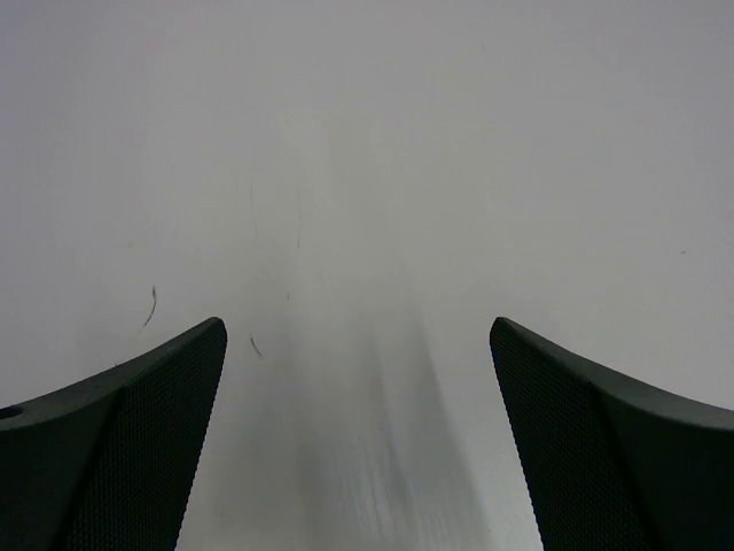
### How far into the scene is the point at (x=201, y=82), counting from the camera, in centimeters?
29.0 centimeters

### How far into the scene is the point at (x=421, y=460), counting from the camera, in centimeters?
19.1 centimeters

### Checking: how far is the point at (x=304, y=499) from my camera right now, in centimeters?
18.1 centimeters

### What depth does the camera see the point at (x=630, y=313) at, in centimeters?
23.3 centimeters

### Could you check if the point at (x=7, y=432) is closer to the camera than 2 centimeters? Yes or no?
no

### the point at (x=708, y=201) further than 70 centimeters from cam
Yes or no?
no

